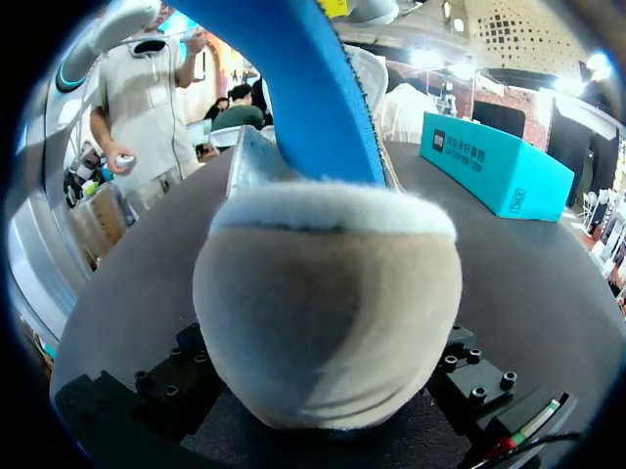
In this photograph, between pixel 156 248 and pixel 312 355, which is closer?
pixel 312 355

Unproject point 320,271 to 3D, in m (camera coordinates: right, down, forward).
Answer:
(-0.001, 0.006, 0.041)

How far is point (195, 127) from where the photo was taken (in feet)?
6.227

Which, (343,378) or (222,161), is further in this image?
(222,161)

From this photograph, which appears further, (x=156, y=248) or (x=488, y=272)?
(x=156, y=248)

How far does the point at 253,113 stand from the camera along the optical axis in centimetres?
131.8

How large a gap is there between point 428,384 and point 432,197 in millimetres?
301

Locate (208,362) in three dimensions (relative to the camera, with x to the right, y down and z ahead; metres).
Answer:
(-0.045, 0.047, 0.060)

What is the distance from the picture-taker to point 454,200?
29.6 cm

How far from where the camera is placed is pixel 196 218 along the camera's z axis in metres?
0.258

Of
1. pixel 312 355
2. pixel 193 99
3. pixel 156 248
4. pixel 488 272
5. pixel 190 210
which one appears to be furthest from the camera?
pixel 193 99

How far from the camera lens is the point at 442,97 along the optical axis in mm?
2898

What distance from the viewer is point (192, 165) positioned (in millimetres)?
715

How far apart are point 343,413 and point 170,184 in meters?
0.894

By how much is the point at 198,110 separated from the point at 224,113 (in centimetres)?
231.8

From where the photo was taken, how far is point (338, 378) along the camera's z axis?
0.131ft

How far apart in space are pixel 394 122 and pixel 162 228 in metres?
1.068

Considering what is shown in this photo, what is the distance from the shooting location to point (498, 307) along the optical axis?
132 mm

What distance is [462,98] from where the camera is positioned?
328.0 centimetres

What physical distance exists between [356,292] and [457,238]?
0.229 m

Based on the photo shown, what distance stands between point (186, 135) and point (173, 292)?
864 millimetres

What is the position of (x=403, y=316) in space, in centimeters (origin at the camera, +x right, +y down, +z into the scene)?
(1.7, 1.7, 4.2)

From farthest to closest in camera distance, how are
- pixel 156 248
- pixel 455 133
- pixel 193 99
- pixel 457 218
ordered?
pixel 193 99 → pixel 455 133 → pixel 457 218 → pixel 156 248
